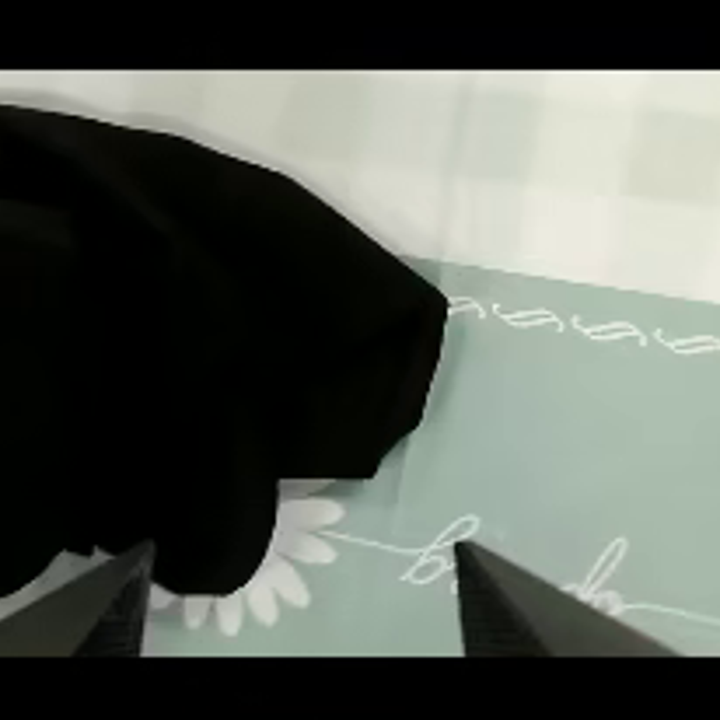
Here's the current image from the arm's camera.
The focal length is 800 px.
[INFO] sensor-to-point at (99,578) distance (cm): 16
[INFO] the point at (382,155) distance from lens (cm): 39
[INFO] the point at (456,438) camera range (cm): 38
